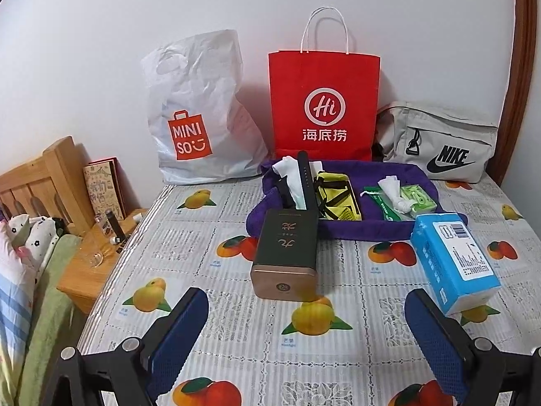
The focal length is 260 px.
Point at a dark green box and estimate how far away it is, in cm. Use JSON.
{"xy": [288, 251], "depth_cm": 31.5}
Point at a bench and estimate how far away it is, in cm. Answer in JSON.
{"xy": [310, 388], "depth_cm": 23.9}
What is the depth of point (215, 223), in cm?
44.3
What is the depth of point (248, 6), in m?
0.432
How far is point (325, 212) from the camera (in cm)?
42.4
